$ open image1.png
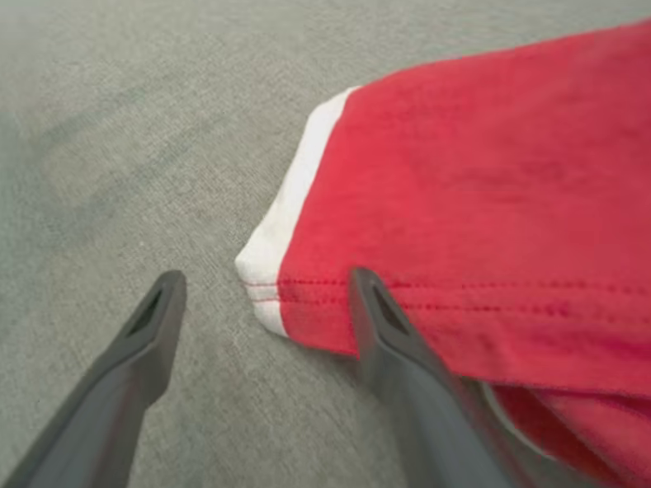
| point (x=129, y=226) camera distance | 154 millimetres |
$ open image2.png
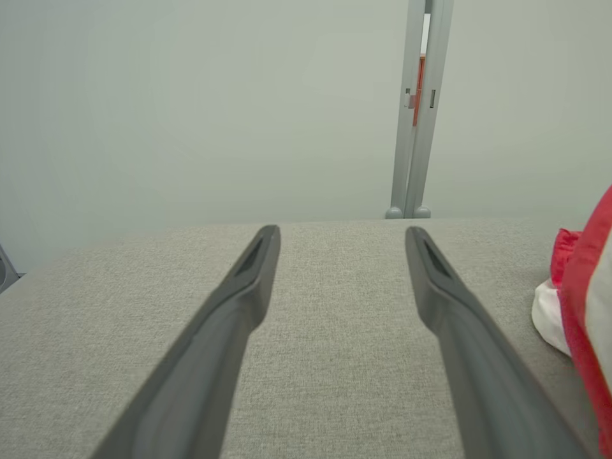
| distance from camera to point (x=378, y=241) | 358 millimetres |
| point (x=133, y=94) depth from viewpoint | 608 millimetres |
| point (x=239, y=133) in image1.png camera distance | 184 millimetres |
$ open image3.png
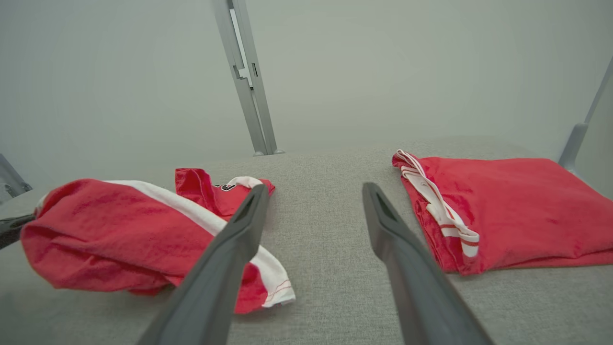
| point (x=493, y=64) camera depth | 609 millimetres |
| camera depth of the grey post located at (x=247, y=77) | 655 millimetres |
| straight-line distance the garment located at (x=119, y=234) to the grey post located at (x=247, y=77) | 576 millimetres |
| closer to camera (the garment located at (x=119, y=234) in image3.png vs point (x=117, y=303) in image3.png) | the garment located at (x=119, y=234) in image3.png |
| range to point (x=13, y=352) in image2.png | 256 millimetres |
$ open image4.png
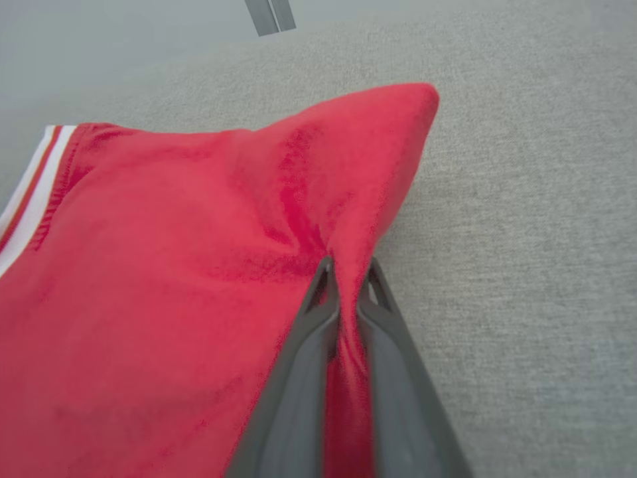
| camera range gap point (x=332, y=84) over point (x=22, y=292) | 69 millimetres |
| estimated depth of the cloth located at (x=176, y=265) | 131 millimetres |
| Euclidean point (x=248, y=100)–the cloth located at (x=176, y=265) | 145 millimetres |
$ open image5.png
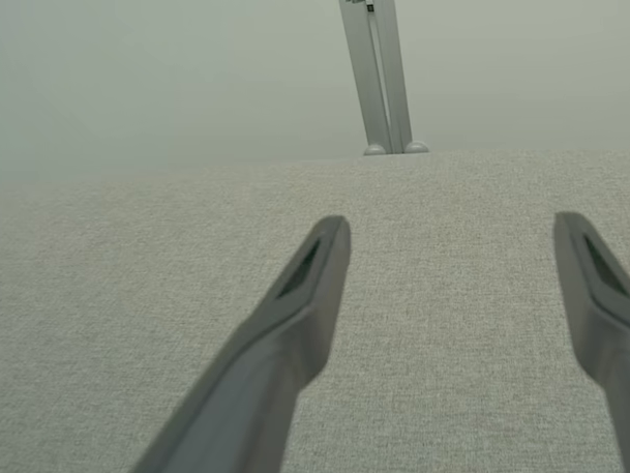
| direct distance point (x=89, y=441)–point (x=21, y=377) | 83 millimetres |
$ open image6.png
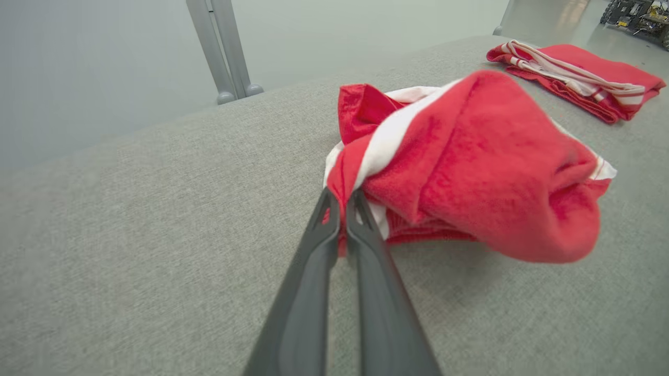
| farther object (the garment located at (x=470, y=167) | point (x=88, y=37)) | point (x=88, y=37) |
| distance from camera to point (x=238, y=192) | 199 millimetres |
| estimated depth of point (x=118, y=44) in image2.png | 563 millimetres |
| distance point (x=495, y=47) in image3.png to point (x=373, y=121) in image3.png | 357 millimetres |
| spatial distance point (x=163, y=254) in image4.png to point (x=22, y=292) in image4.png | 73 millimetres |
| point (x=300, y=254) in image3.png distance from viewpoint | 235 millimetres |
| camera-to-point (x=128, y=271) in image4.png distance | 135 millimetres |
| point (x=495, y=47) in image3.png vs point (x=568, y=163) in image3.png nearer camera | point (x=495, y=47) in image3.png |
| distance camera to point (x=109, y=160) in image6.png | 235 millimetres |
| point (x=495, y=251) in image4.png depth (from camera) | 120 millimetres |
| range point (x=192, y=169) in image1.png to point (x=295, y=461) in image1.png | 121 millimetres |
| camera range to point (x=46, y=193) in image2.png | 719 millimetres |
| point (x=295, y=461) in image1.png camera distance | 110 millimetres |
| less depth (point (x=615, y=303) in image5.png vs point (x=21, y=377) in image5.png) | point (x=615, y=303) in image5.png |
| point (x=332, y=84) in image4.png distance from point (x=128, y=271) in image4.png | 166 millimetres |
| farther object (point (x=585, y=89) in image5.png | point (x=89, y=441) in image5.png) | point (x=585, y=89) in image5.png |
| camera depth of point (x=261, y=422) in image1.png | 115 millimetres |
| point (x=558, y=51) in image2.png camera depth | 534 millimetres |
